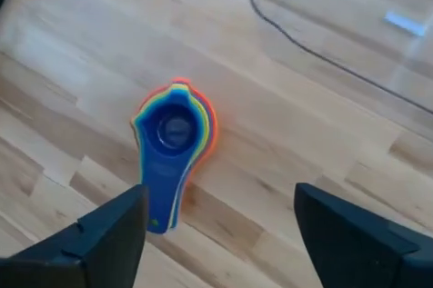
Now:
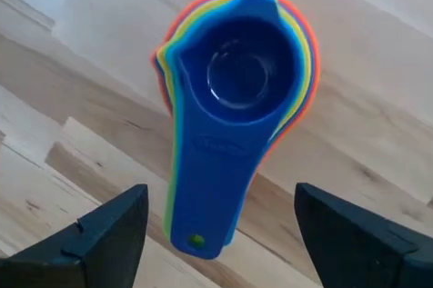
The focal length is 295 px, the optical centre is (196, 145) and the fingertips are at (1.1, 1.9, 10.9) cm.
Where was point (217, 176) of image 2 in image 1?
[162, 185]
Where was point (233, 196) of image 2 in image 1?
[170, 197]
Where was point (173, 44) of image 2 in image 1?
[139, 116]
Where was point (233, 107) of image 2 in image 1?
[171, 148]
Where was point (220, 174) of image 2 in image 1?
[163, 184]
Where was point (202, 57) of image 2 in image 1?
[154, 123]
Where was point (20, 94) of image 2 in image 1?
[55, 142]
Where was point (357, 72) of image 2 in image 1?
[254, 125]
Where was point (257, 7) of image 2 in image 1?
[178, 99]
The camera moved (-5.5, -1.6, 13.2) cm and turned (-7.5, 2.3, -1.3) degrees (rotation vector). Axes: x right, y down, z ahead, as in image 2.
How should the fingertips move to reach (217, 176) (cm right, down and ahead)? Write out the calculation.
Match in image 1: (162, 185)
Lens distortion: small
With the camera's turn undone = (162, 185) rotated by (7.5, -2.3, 1.3) degrees = (150, 145)
Disparity in x = 150 - 217 = -67 px
Pixels from centre = 150 - 196 = -46 px
Depth = (focal length · move right - pixels from centre · move ahead) / disparity = (295 · (-5.5) - (-46) · 13.2) / (-67) = (-1622.5 - (-607.2)) / (-67) = -1015.3 / (-67) = 15.2 cm
Right of the camera = (x - centre x) · depth / focal length = (217 - 196) · 15.2 / 295 = 1.1 cm
Down from the camera = (y - centre y) · depth / focal length = (176 - 145) · 15.2 / 295 = 1.6 cm
From the fingertips = (right, down, depth) - fingertips = (1.1, 1.6, 15.2) - (1.1, 1.9, 10.9) = (0.0, -0.3, 4.3) cm
Would the fingertips close on that exact spot? no
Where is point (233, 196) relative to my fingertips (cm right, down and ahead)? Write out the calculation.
Match in image 1: (170, 197)
Lens distortion: small
With the camera's turn undone = (170, 197) rotated by (7.5, -2.3, 1.3) degrees = (158, 157)
Disparity in x = 158 - 233 = -75 px
Pixels from centre = 158 - 196 = -38 px
Depth = (focal length · move right - pixels from centre · move ahead) / disparity = (295 · (-5.5) - (-38) · 13.2) / (-75) = (-1622.5 - (-501.6)) / (-75) = -1120.9 / (-75) = 14.9 cm
Right of the camera = (x - centre x) · depth / focal length = (233 - 196) · 14.9 / 295 = 1.9 cm
Down from the camera = (y - centre y) · depth / focal length = (196 - 145) · 14.9 / 295 = 2.6 cm
From the fingertips = (right, down, depth) - fingertips = (1.9, 2.6, 14.9) - (1.1, 1.9, 10.9) = (0.8, 0.7, 4.0) cm
Would the fingertips close on that exact spot? no
